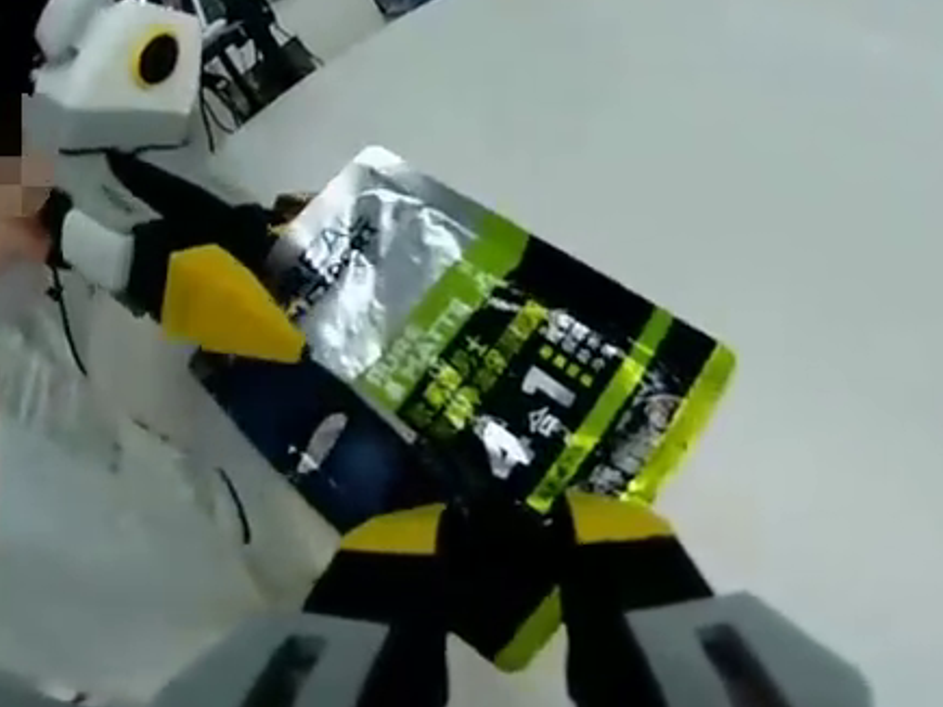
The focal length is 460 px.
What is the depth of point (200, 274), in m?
0.106
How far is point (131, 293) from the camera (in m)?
0.101
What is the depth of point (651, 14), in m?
0.315
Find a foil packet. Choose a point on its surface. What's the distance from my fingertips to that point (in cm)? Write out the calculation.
Where the fingertips would meet: at (548, 487), depth ≈ 12.8 cm
Foil packet: at (536, 376), depth ≈ 13.1 cm
Ahead = object depth - fingertip depth = 13.1 - 12.8 = 0.3 cm
Right of the fingertips ≈ -0.4 cm
Down from the fingertips ≈ -3.4 cm
Straight-line distance = √(ahead² + right² + down²) = √(0.3² + (-0.4)² + (-3.4)²) = 3.4 cm
